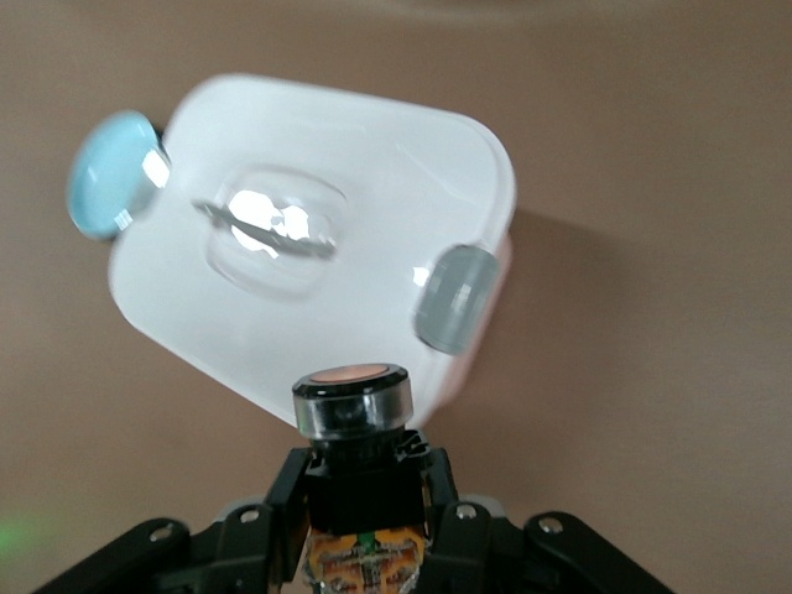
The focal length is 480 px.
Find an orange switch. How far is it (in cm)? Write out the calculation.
Location: (353, 408)
Edges: (305, 483), (422, 476)
Size in the image = √((422 - 305)² + (483 - 476)²) = 117 px
True size ≈ 3.2 cm
Depth = focal length · true size / size in the image = 480 · 3.2 / 117 = 13.1 cm
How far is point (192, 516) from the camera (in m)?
0.515
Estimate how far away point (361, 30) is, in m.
0.565
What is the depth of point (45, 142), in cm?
79.5
